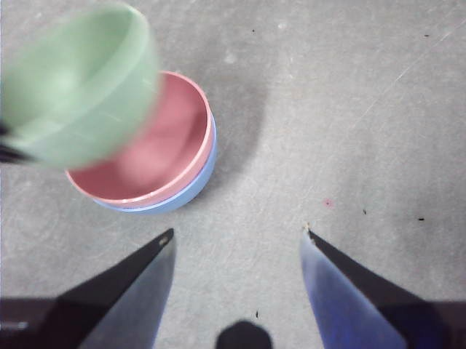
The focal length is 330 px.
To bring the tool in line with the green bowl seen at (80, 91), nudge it left.
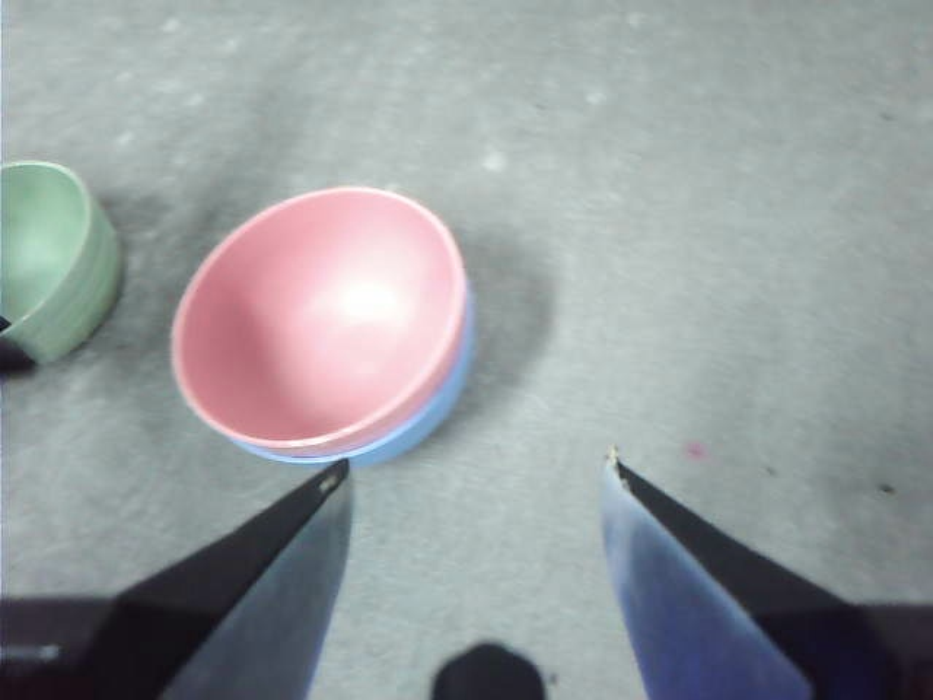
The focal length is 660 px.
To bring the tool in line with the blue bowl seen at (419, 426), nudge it left.
